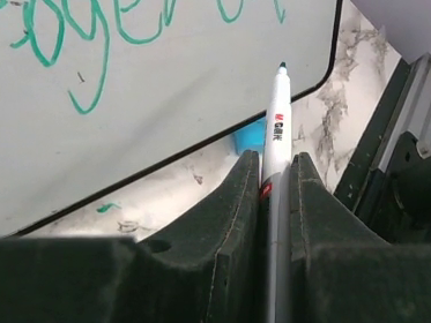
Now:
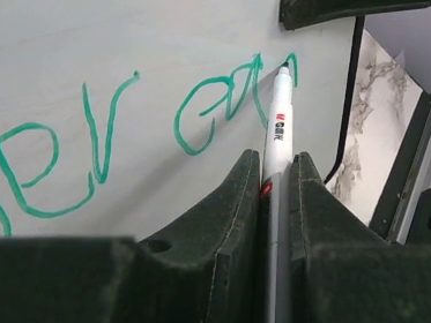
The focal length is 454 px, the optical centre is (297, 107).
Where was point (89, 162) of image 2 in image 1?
[162, 3]
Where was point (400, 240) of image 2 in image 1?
[381, 169]
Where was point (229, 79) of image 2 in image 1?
out of view
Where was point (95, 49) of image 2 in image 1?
out of view
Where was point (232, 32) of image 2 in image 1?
out of view
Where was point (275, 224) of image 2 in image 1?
on the gripper
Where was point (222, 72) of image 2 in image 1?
out of view
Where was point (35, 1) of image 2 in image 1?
out of view
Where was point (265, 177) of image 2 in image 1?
on the gripper
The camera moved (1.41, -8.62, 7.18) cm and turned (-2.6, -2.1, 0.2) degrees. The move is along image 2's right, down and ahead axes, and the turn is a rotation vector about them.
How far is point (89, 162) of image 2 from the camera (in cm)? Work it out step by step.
Match in image 1: (162, 3)
Lens distortion: small
Without the rotation = (162, 3) rotated by (2.6, 2.1, -0.2) degrees = (178, -17)
Parallax in y = -17 - 162 = -179 px
Pixels from centre = -17 - 107 = -124 px
Depth = (focal length × move down - pixels from centre × move ahead) / parallax = (454 × (-8.62) - (-124) × 7.18) / (-179) = (-3913.48 - (-890.32)) / (-179) = -3023.16 / (-179) = 16.9 cm
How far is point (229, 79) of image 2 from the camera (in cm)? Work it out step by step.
Match in image 1: out of view, so can't triangulate
Depth by eye ≈ 19.5 cm
